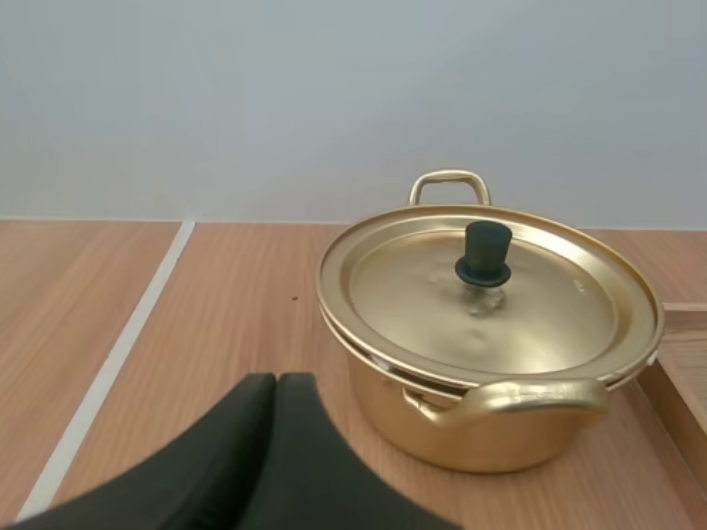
Would the spot at [133, 209] be farther from the viewpoint than the spot at [352, 286]?
A. No
B. Yes
Answer:
B
How far back from the lens is the spot at [349, 219]?
A. 78.9 centimetres
B. 48.9 centimetres
Answer:
B
Where along the depth axis is the spot at [440, 131], counting from the camera?
A. 44.8 centimetres
B. 64.5 centimetres
Answer:
A
